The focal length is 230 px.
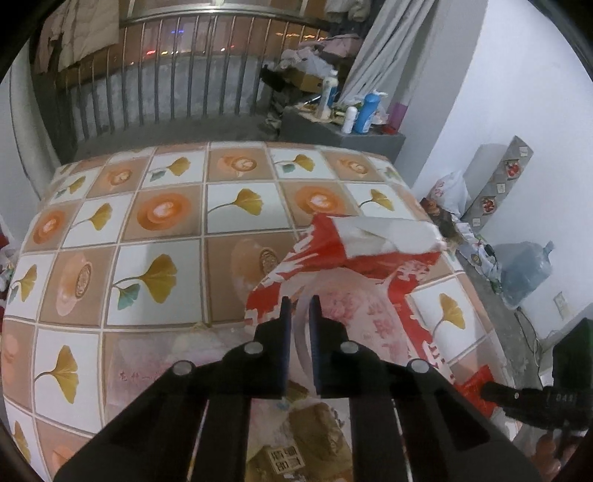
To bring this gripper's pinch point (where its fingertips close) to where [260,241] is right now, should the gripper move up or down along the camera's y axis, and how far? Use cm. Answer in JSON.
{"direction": "up", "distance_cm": 4.2}

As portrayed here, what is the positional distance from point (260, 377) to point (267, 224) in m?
0.199

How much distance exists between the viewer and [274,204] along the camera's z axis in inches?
10.84

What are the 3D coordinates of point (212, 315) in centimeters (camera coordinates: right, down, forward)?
(-6.8, 5.3, 17.1)

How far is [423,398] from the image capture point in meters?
0.049

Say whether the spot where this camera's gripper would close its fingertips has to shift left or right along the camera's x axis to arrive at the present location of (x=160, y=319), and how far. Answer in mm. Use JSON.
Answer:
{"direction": "left", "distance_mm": 110}

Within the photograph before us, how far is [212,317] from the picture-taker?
0.170 meters

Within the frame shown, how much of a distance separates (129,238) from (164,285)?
79 millimetres

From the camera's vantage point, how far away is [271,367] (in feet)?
0.227

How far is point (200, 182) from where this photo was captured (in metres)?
0.280

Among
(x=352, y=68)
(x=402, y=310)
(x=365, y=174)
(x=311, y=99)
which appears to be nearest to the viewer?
(x=402, y=310)

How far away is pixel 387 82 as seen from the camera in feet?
3.199

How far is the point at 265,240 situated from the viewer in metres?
0.235

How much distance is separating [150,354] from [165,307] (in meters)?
0.044

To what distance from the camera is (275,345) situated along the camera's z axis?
0.262 ft

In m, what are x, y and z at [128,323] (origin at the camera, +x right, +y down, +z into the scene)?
(-0.139, 0.062, 0.145)

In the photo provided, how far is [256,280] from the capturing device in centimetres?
20.2

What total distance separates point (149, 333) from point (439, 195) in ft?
4.942

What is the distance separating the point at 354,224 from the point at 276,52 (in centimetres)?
222.3

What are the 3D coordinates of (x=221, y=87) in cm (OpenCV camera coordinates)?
(-66.9, -146.2, 161.0)

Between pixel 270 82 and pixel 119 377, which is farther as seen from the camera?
pixel 270 82

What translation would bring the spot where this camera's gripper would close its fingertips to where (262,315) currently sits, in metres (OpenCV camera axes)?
(-0.021, 0.007, 0.009)

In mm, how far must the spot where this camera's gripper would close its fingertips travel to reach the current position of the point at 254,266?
92

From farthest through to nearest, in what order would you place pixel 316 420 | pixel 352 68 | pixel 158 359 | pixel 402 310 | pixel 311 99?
1. pixel 311 99
2. pixel 352 68
3. pixel 402 310
4. pixel 158 359
5. pixel 316 420

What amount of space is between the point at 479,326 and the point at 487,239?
1.425 metres

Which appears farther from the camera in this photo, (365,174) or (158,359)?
(365,174)

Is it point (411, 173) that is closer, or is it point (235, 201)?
point (235, 201)
